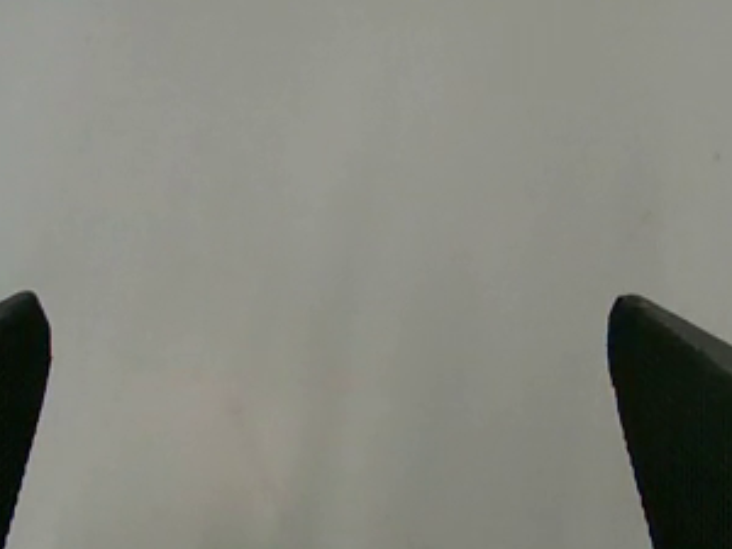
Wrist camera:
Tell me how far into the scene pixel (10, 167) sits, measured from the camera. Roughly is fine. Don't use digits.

Sixty-eight centimetres.

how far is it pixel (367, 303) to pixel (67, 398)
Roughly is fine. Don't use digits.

Nineteen centimetres.

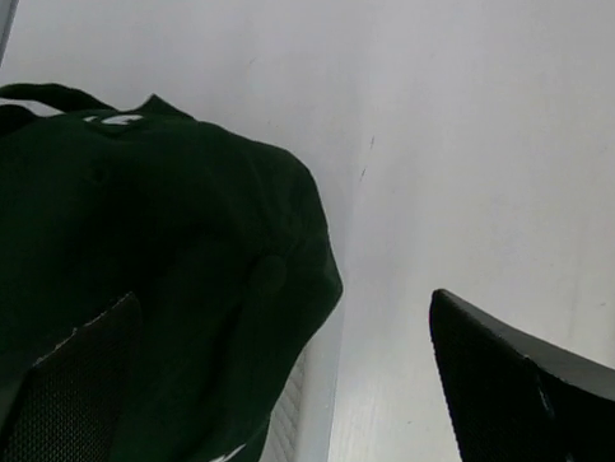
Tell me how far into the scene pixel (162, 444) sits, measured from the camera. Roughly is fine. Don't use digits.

Twenty-one centimetres.

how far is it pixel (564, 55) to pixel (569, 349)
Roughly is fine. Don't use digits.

Twenty-two centimetres.

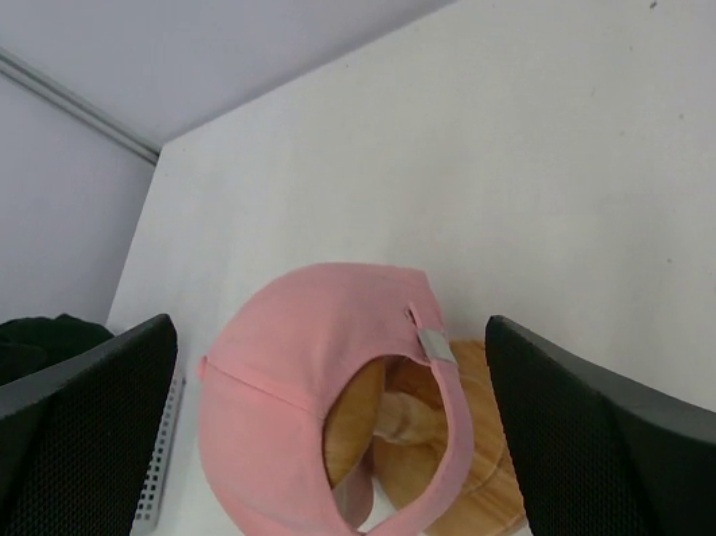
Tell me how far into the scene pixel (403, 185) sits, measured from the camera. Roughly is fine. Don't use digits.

Fifty-eight centimetres.

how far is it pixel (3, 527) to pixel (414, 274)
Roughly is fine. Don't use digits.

Twenty-six centimetres.

